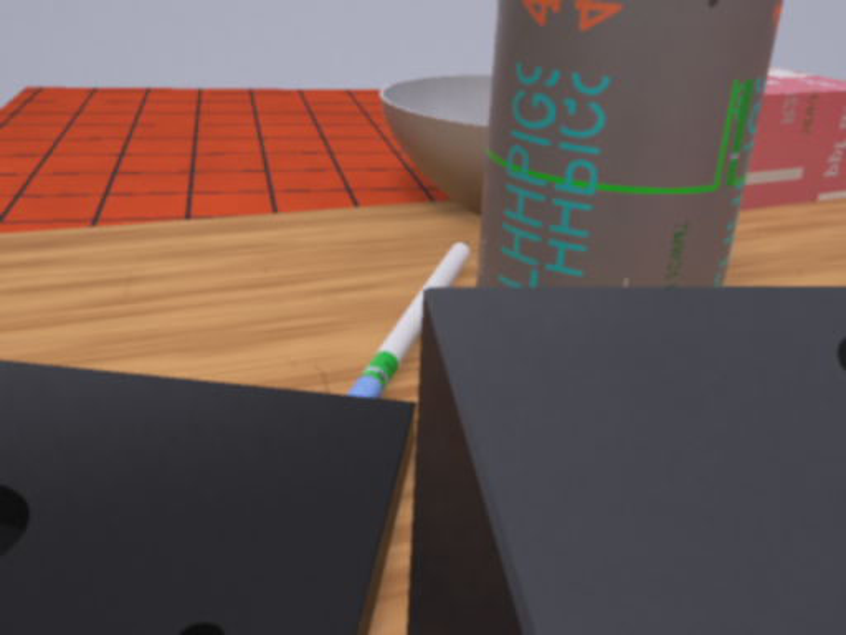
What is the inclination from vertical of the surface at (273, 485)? 90 degrees
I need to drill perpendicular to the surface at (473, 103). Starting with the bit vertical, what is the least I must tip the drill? 64 degrees
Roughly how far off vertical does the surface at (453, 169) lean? 36 degrees
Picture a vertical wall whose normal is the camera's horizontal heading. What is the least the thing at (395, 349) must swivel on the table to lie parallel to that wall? 75 degrees
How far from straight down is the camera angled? 65 degrees
